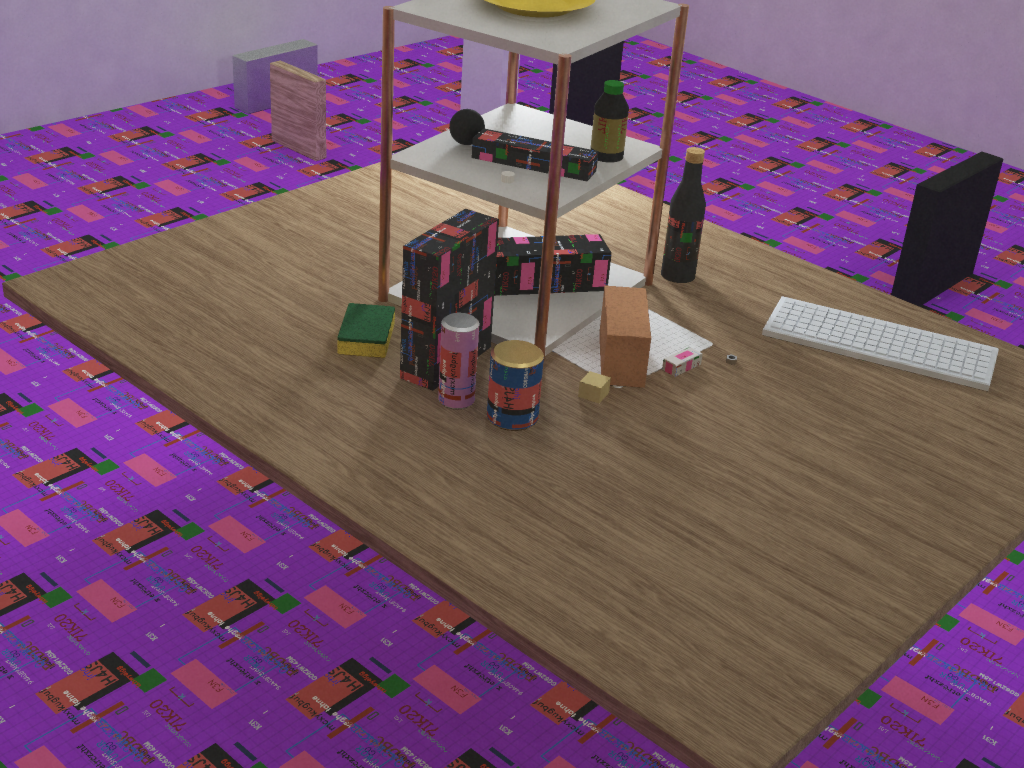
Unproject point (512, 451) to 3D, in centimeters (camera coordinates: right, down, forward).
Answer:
(0.1, 9.3, 188.6)

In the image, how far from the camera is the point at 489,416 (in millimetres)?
1937

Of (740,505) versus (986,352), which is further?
(986,352)

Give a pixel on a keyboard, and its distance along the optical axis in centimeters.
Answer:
(883,343), 218.7 centimeters

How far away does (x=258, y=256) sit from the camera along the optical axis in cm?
234.4

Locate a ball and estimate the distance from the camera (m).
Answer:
[465,126], 2.138 m

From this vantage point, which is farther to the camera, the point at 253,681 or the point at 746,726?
the point at 253,681

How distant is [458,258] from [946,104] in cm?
387.1

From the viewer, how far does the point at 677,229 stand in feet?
7.59

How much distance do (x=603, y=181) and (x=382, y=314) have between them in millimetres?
399

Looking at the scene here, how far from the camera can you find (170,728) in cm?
247.3

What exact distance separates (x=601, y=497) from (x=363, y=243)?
819 mm

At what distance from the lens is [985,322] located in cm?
404.8

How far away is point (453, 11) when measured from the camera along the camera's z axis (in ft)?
6.55

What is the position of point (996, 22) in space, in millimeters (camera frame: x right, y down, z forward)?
(1779, -1328, 5028)

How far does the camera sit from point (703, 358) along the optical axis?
84.33 inches

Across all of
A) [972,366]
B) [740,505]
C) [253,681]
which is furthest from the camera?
[253,681]

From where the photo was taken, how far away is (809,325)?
87.77 inches

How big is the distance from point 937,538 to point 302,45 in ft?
12.97
